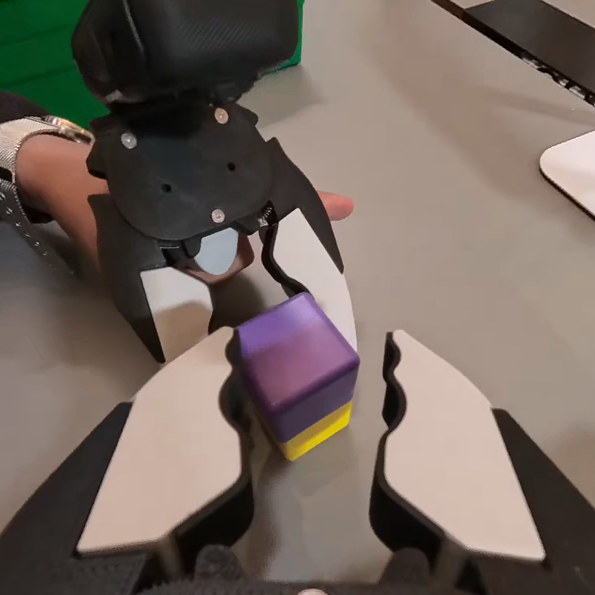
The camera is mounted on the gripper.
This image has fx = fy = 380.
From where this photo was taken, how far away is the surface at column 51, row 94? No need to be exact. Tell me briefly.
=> Estimated at 36 centimetres.
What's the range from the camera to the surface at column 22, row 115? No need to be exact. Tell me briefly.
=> Looks like 23 centimetres.
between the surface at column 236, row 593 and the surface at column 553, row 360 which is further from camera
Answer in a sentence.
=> The surface at column 553, row 360 sits farther back.
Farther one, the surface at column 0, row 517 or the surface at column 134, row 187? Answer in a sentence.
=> I think the surface at column 0, row 517.
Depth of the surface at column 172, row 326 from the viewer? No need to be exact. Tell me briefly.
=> Maybe 17 centimetres.
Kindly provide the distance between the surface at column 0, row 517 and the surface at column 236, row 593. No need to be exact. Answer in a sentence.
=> I'd say 22 centimetres.
